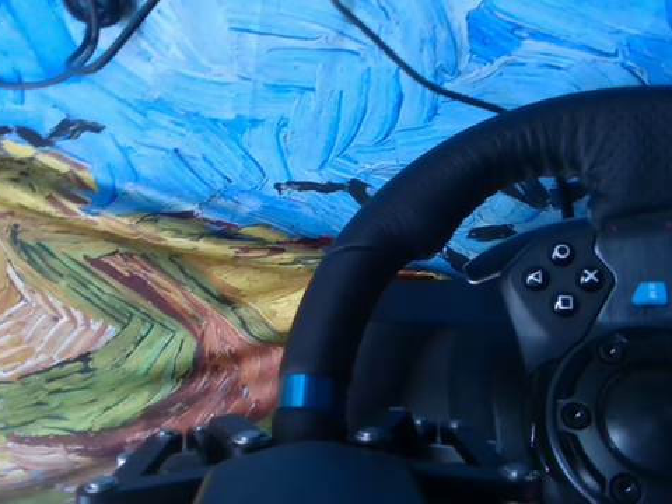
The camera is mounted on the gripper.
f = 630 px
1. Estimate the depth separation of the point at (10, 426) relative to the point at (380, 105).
217 millimetres.
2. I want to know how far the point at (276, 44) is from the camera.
345 millimetres.
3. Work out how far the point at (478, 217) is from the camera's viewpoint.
375 millimetres.
